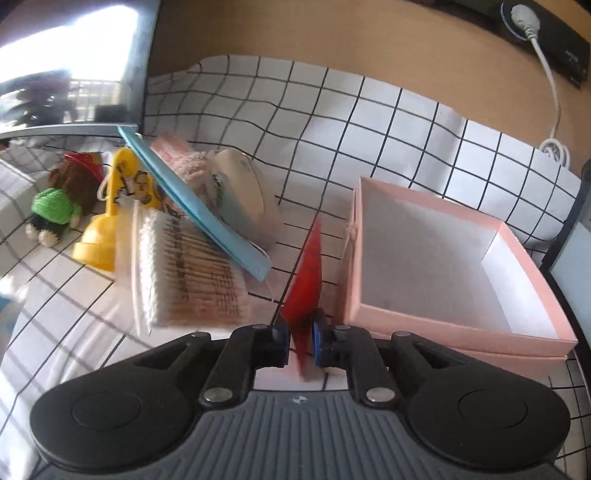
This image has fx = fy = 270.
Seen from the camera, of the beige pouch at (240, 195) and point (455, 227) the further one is point (455, 227).
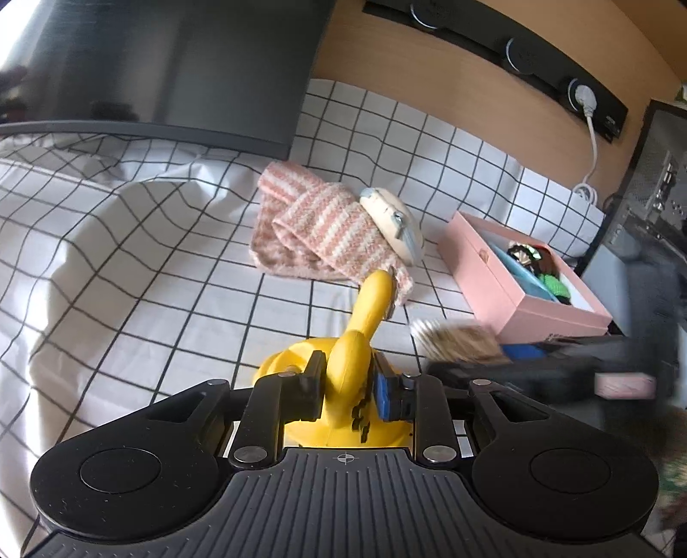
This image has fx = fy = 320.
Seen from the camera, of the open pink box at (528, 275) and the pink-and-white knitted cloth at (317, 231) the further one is the open pink box.
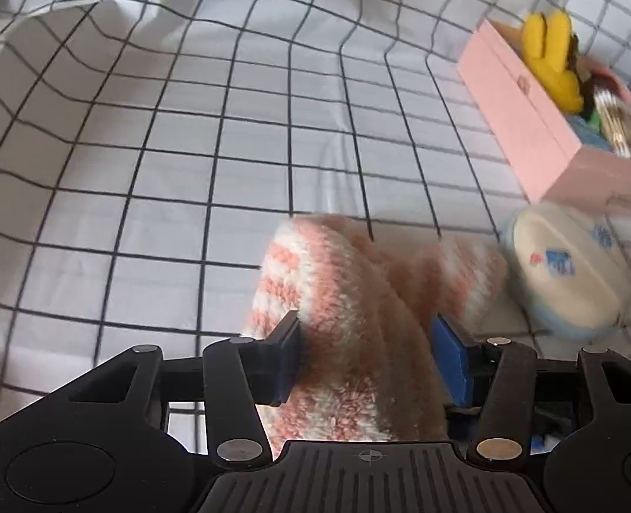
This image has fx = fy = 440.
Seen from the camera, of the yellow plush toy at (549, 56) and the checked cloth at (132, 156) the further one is the yellow plush toy.
